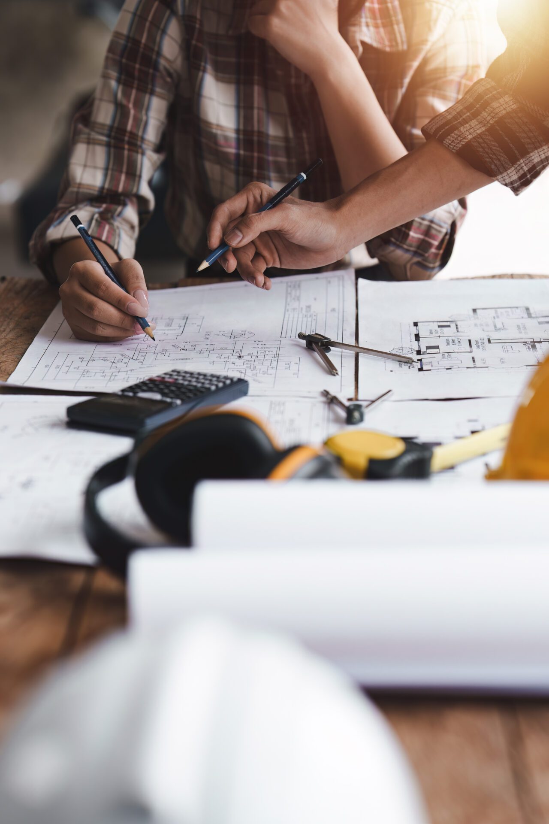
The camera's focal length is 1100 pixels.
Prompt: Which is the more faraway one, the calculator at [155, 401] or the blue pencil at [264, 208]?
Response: The blue pencil

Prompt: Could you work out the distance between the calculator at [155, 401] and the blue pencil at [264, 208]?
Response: 37.5 cm

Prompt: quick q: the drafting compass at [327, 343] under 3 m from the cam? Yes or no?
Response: Yes

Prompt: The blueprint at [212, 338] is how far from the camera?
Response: 120.3 cm

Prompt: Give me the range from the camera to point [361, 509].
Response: 71.5 cm

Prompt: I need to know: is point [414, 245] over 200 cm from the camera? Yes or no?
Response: No

